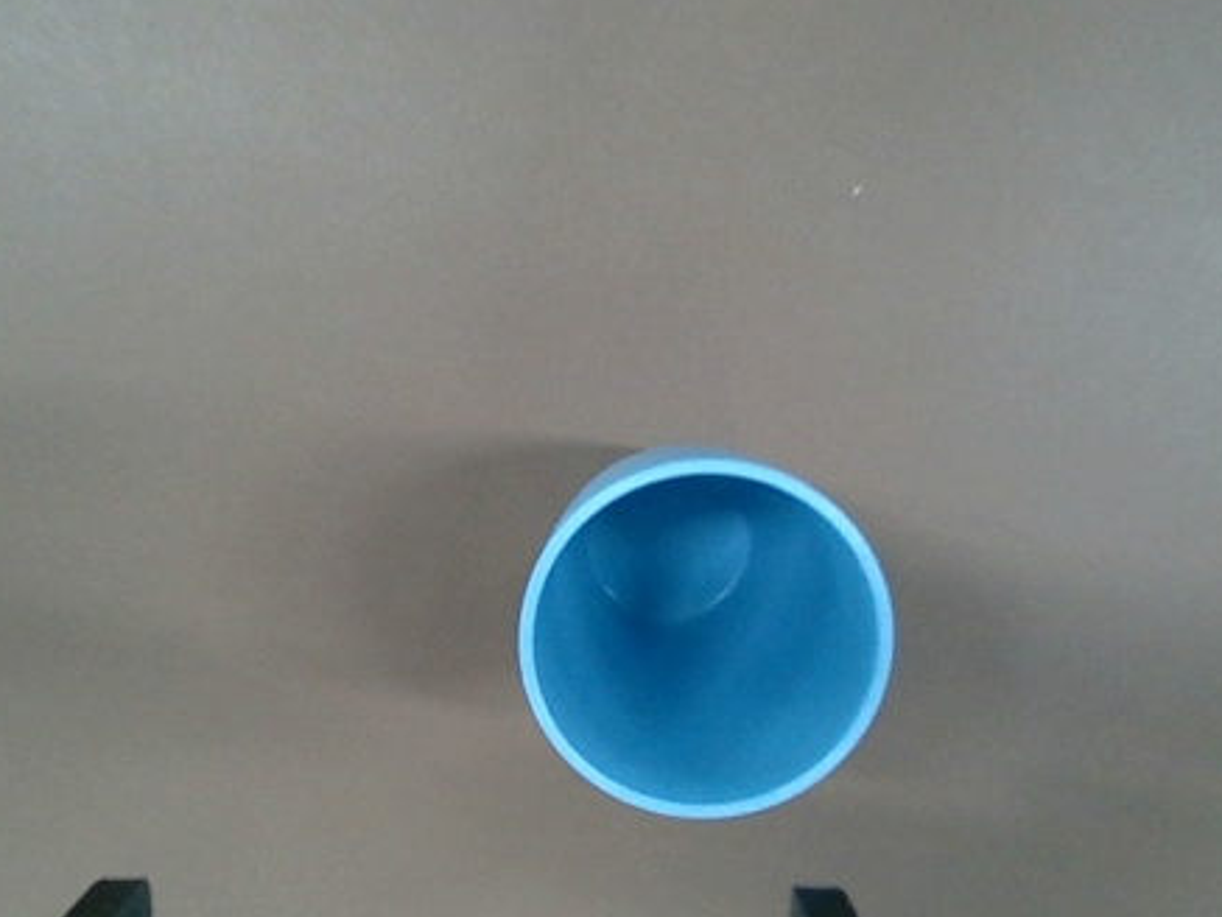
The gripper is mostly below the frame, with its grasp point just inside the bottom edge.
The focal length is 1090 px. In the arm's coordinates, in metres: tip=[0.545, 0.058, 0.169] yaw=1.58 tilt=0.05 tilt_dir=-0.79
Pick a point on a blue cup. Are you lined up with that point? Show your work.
Blue cup: at (708, 605)
Where the gripper would land: (533, 623)
Error right in the picture ≈ 0.054 m
Error up in the picture ≈ 0.006 m
Picture right, in the arm's axes = (cos(yaw), sin(yaw)) = (cos(1.58), sin(1.58)) = (-0.009, 1.000)
Picture up, in the arm's axes = (-sin(yaw), cos(yaw)) = (-1.000, -0.009)
Move = error right × picture right + error up × picture up = 0.054 × (-0.009, 1.000) + 0.006 × (-1.000, -0.009) = (-0.006, 0.054) m
Target = tip + move = (0.545, 0.058) + (-0.006, 0.054) = (0.539, 0.112) m
Distance to move = √((-0.006)² + 0.054²) = 0.054 m
Lined up (within 0.02 m)? 0.054 ≥ 0.02, so no
